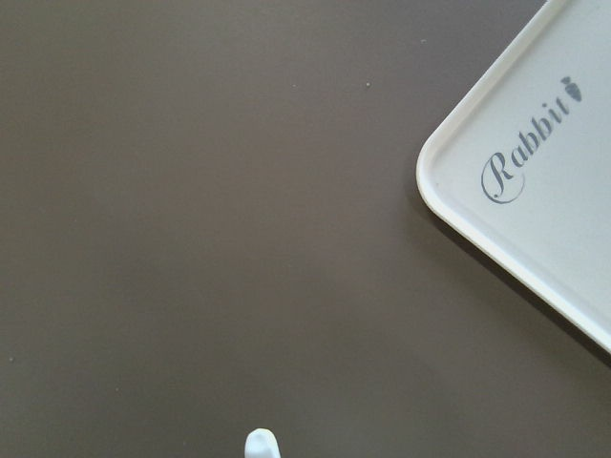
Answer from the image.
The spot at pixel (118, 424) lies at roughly 31.1 cm from the camera.
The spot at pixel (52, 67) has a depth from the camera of 36.8 cm.
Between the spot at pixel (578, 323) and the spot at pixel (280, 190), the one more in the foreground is the spot at pixel (578, 323).
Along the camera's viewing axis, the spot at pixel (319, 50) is 31.5 cm out.
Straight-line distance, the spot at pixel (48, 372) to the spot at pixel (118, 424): 7.1 cm.
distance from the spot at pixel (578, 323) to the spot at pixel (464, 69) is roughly 17.0 cm
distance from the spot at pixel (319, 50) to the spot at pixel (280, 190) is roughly 10.5 cm
